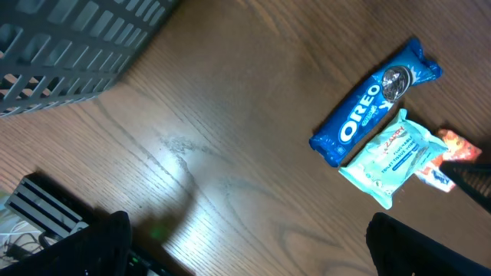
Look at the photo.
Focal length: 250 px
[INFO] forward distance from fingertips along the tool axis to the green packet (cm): 21.5
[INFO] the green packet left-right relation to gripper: right
